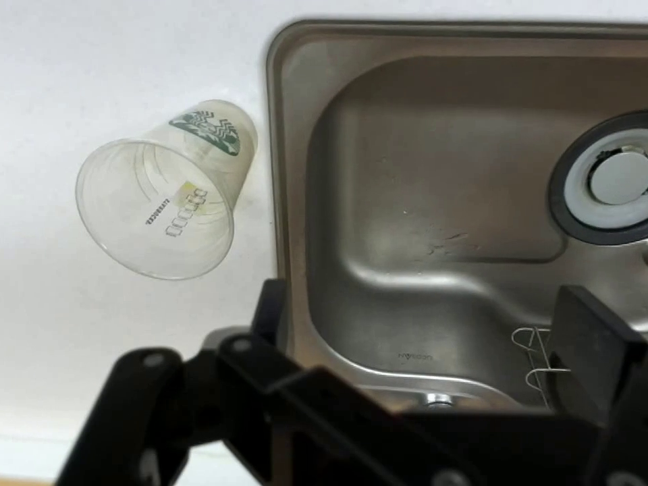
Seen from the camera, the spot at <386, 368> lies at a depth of 59.2 centimeters.
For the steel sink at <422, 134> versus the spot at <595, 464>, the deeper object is the steel sink at <422, 134>.
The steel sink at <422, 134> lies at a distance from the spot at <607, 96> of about 21.1 centimeters.
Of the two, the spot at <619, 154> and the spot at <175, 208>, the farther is the spot at <619, 154>.
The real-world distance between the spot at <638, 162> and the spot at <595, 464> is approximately 67.6 centimeters.
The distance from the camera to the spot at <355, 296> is 67.3 centimeters.
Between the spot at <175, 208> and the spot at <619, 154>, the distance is 55.3 centimeters.
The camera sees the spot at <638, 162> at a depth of 62.7 centimeters.
